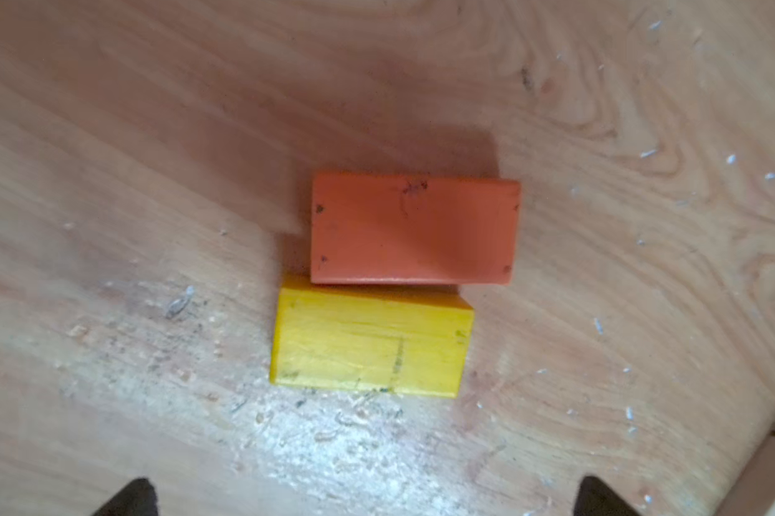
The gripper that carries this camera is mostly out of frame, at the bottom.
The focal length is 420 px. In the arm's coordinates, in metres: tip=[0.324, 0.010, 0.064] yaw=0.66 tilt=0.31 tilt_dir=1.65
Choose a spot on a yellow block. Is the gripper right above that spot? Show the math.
Yellow block: pixel (355, 338)
Going straight down, the gripper lands at: (339, 389)
Gap right in the picture ≈ 0.004 m
Gap up in the picture ≈ 0.023 m
Picture right, in the arm's axes = (cos(yaw), sin(yaw)) = (cos(0.66), sin(0.66)) = (0.790, 0.613)
Picture up, in the arm's axes = (-sin(yaw), cos(yaw)) = (-0.613, 0.790)
Move = gap right × picture right + gap up × picture up = 0.004 × (0.790, 0.613) + 0.023 × (-0.613, 0.790) = (-0.011, 0.021) m
Goal = tip + move = (0.324, 0.010) + (-0.011, 0.021) = (0.313, 0.031) m
Length of the move = √((-0.011)² + 0.021²) = 0.024 m
Lined up (within 0.02 m)? 0.024 ≥ 0.02, so no
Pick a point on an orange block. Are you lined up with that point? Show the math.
Orange block: pixel (396, 229)
Going straight down, the gripper lands at: (339, 389)
Gap right in the picture ≈ 0.016 m
Gap up in the picture ≈ 0.053 m
Picture right, in the arm's axes = (cos(yaw), sin(yaw)) = (cos(0.66), sin(0.66)) = (0.790, 0.613)
Picture up, in the arm's axes = (-sin(yaw), cos(yaw)) = (-0.613, 0.790)
Move = gap right × picture right + gap up × picture up = 0.016 × (0.790, 0.613) + 0.053 × (-0.613, 0.790) = (-0.020, 0.052) m
Goal = tip + move = (0.324, 0.010) + (-0.020, 0.052) = (0.304, 0.062) m
Length of the move = √((-0.020)² + 0.052²) = 0.056 m
Lined up (within 0.02 m)? 0.056 ≥ 0.02, so no
